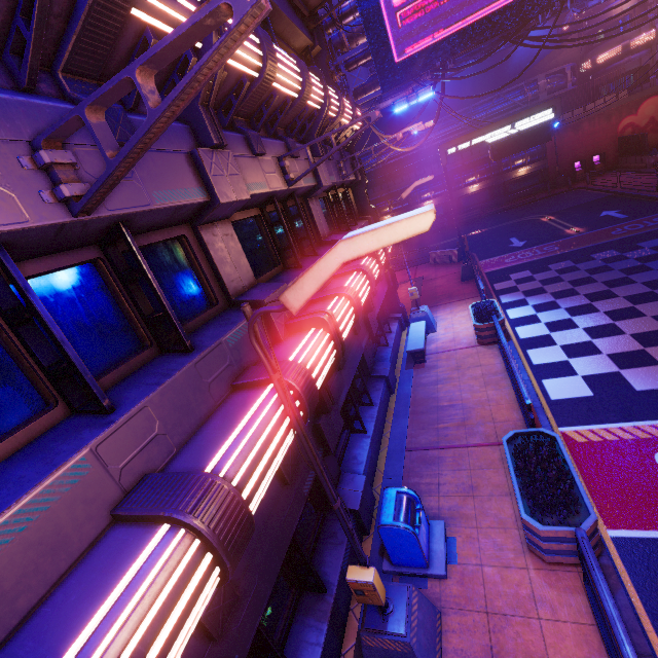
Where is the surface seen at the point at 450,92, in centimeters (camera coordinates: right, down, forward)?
(1902, -3701, 5138)

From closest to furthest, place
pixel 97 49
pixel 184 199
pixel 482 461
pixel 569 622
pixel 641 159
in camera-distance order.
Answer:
1. pixel 97 49
2. pixel 184 199
3. pixel 569 622
4. pixel 482 461
5. pixel 641 159

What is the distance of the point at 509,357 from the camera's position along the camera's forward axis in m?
8.73

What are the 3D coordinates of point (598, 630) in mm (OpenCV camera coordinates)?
(3701, 4138, 4512)

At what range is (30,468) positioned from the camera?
246 centimetres

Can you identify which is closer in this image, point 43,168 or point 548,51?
point 43,168

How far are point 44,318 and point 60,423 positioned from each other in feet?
3.18

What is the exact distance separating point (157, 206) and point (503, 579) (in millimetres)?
7541

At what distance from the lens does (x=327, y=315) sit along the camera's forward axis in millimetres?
5496

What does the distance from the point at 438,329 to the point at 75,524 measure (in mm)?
13865

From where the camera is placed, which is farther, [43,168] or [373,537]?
[373,537]

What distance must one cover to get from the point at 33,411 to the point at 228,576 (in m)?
2.24

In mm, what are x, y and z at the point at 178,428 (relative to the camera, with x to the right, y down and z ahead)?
(-1570, 1034, 3430)

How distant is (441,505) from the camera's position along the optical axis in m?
6.98

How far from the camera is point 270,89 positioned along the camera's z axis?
20.1 feet

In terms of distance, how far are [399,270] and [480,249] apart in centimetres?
607

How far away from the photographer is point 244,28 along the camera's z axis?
204 cm

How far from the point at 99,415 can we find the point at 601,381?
11.0 meters

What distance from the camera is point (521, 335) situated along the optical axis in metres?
12.1

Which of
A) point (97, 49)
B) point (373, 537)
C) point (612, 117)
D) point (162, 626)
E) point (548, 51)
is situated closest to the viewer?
point (162, 626)

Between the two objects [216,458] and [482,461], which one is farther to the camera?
[482,461]

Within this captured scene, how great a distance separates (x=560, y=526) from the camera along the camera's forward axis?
16.6ft

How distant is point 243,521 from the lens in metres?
2.71
